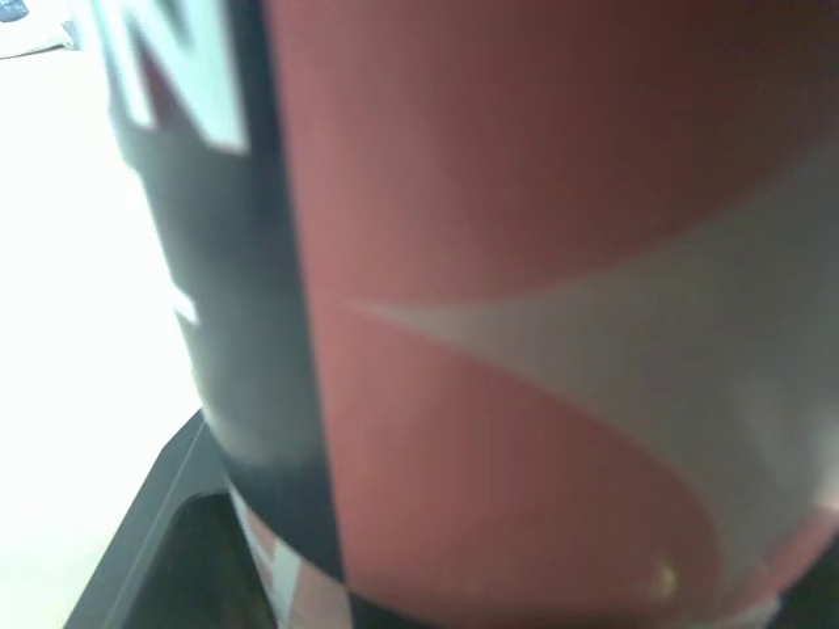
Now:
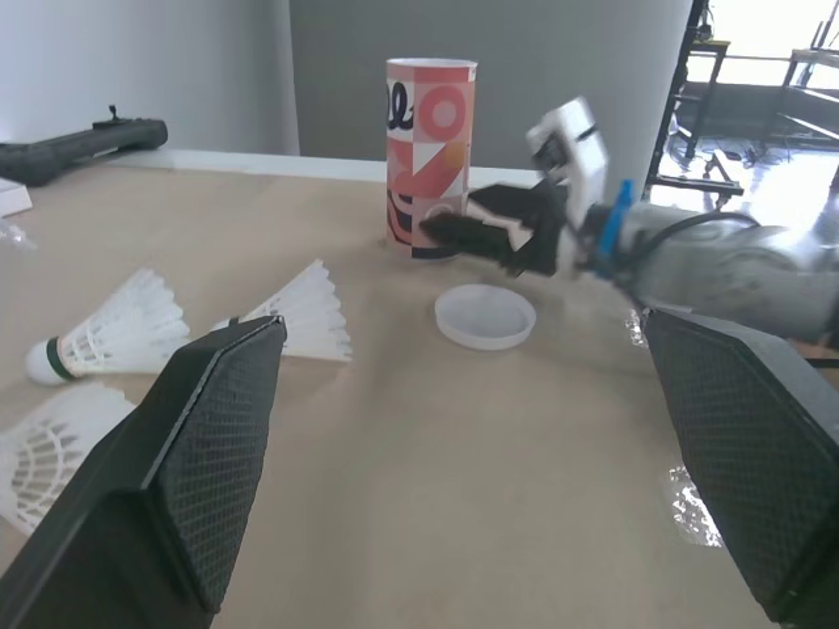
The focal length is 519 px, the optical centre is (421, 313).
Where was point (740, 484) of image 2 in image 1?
on the gripper
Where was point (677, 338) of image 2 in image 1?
on the gripper
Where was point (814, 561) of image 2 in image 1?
on the gripper
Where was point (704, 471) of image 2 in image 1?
on the gripper
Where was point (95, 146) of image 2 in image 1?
out of view
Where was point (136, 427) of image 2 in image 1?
on the gripper
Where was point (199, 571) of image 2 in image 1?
on the gripper
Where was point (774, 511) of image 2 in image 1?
on the gripper
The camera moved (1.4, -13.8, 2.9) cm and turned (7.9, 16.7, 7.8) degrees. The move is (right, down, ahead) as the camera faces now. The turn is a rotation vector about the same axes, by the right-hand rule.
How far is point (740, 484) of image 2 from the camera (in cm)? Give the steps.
In image 1: it moves with the camera, so can't triangulate
Estimated depth ≈ 7.1 cm
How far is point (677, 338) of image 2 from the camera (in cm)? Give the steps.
In image 1: it moves with the camera, so can't triangulate
Estimated depth ≈ 8.6 cm
